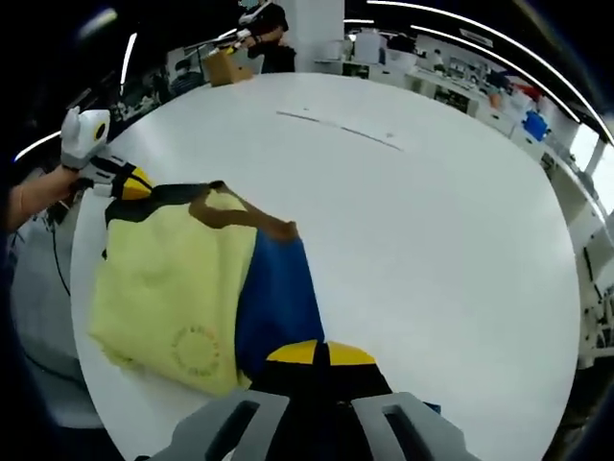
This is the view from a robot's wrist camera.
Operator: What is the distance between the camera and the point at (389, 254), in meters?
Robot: about 0.170 m
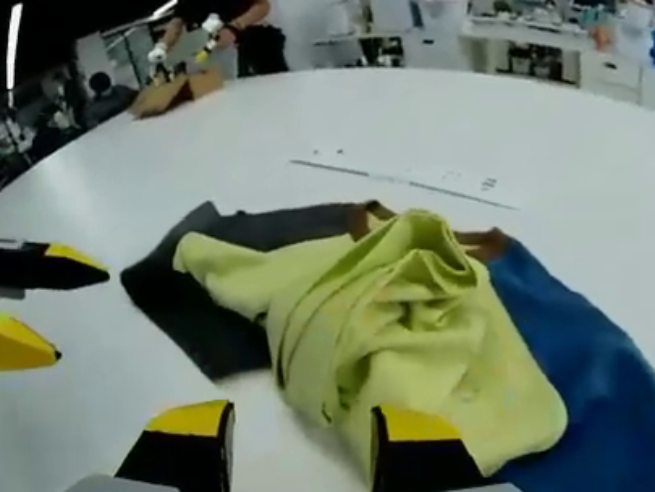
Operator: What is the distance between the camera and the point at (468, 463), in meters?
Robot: about 0.066 m
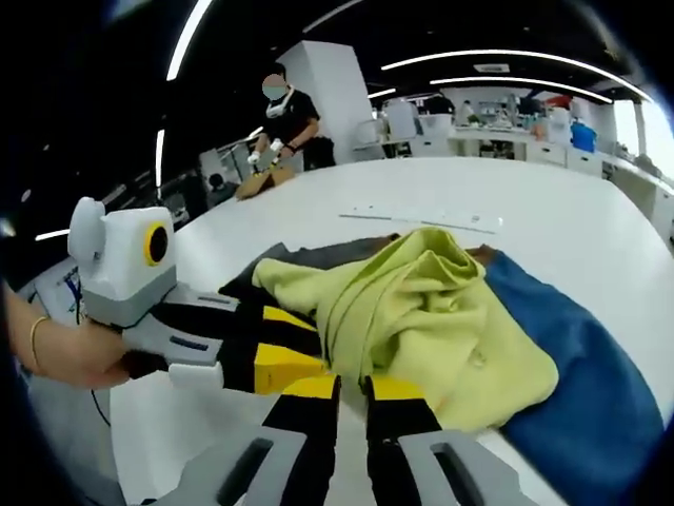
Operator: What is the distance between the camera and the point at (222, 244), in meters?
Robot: about 0.528 m
